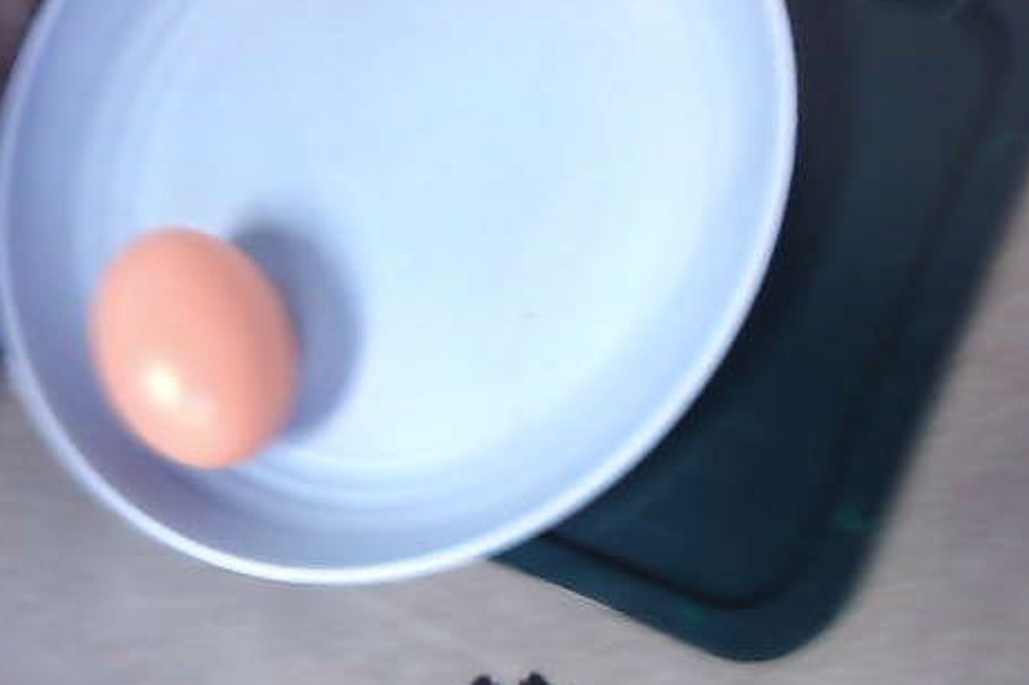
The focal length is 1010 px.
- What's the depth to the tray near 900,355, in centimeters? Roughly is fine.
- 22 cm.
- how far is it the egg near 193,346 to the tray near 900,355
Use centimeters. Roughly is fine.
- 16 cm.
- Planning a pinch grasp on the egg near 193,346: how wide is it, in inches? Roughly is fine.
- 2 in.
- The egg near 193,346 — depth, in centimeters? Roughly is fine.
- 23 cm.
